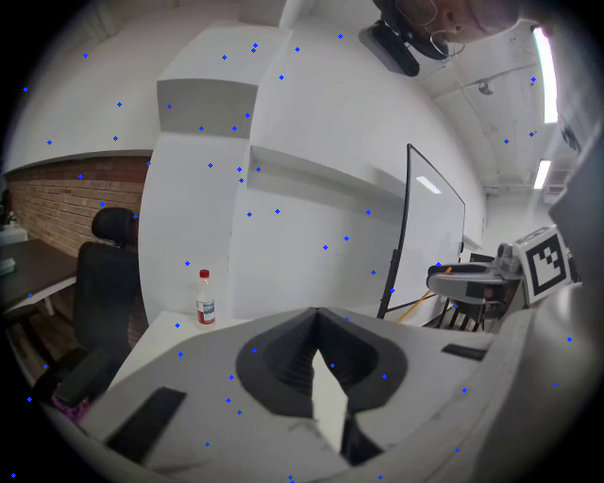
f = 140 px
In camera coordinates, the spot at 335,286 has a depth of 92.8 cm.
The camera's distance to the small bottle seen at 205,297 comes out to 43.2 cm.
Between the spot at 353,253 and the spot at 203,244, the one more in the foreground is the spot at 203,244.
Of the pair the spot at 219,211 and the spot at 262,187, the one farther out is the spot at 262,187.
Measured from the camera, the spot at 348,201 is 90.9 cm away.
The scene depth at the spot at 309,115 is 60.9 cm.
